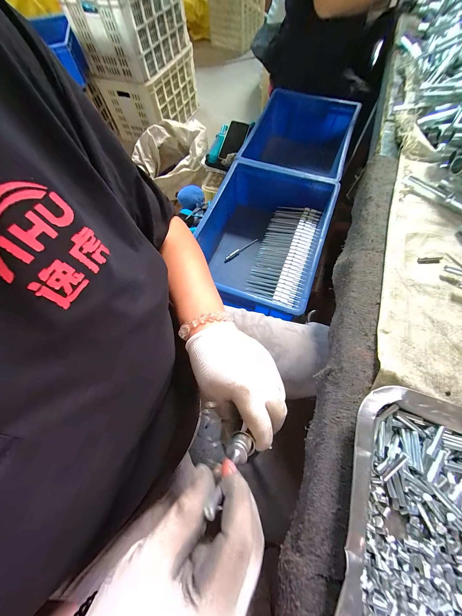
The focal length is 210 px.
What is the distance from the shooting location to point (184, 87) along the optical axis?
3.730 feet

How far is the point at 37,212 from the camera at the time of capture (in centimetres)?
12.9

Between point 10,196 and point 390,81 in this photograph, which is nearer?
point 10,196

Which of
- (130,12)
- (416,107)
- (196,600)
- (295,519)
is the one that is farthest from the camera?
(130,12)

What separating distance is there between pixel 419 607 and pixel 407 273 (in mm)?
282

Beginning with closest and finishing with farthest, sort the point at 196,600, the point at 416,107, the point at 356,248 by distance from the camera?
the point at 196,600 < the point at 356,248 < the point at 416,107

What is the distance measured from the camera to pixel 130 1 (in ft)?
2.63

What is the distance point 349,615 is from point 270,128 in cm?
119.0

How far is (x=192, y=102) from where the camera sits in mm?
1239

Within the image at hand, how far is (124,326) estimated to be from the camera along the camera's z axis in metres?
0.17

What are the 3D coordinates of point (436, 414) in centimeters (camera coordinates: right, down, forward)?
(17.1, 8.9, 17.9)

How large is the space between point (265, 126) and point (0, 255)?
105.6 centimetres

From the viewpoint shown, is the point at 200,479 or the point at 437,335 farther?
the point at 437,335

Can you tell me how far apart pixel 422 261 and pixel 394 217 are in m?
0.07

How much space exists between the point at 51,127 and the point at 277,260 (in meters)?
0.50

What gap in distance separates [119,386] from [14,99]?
19.0 centimetres

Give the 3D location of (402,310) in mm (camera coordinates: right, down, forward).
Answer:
(193, 3, 241)

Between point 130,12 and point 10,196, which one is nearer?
point 10,196

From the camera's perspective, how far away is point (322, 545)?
164 millimetres

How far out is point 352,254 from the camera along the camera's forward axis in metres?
0.29

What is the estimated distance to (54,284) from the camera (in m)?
0.14

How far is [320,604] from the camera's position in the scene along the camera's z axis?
0.497ft

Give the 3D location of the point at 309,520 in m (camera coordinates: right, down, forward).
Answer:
(0.065, 0.175, 0.177)
